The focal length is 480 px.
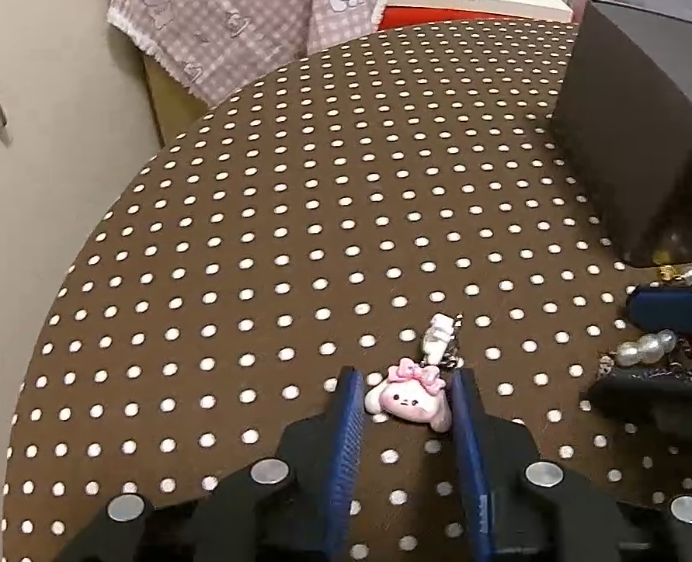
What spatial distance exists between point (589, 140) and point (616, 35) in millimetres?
48

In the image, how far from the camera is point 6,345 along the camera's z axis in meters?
0.587

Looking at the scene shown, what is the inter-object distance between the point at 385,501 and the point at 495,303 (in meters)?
0.071

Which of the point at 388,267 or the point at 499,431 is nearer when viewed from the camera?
the point at 499,431

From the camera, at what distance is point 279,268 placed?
0.511 feet

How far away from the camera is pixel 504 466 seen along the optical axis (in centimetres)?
7.9

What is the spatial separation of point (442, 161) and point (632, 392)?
0.390ft

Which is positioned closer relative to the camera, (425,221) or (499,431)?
(499,431)

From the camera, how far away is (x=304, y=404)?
127 millimetres

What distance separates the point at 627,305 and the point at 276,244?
0.392 ft

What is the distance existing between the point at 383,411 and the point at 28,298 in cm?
73.7

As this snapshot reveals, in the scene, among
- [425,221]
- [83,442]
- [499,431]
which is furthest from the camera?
[425,221]

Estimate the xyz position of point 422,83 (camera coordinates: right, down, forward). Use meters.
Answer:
(0.037, -0.100, 0.228)

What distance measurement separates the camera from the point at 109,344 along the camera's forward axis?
5.46 inches

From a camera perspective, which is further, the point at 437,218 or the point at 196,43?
the point at 196,43

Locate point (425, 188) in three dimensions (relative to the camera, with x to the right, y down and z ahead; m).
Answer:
(0.030, -0.035, 0.179)

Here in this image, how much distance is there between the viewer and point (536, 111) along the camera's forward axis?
0.216 m

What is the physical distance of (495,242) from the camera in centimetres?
16.2

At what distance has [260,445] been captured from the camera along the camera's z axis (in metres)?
0.120

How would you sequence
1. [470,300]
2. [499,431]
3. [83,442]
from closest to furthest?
[499,431]
[83,442]
[470,300]

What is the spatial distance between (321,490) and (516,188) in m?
0.145

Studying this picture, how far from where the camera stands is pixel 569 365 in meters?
0.132

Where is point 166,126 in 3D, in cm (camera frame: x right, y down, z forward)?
(-43.7, -36.1, 105.5)
